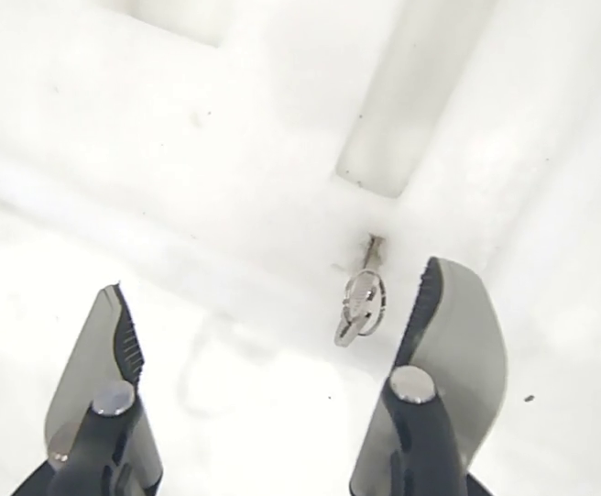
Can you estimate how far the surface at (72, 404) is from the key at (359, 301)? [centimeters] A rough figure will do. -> 9
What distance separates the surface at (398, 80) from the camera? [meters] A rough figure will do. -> 0.13
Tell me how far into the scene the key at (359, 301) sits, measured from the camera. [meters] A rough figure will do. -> 0.15
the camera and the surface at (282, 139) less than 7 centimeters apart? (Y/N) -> N.
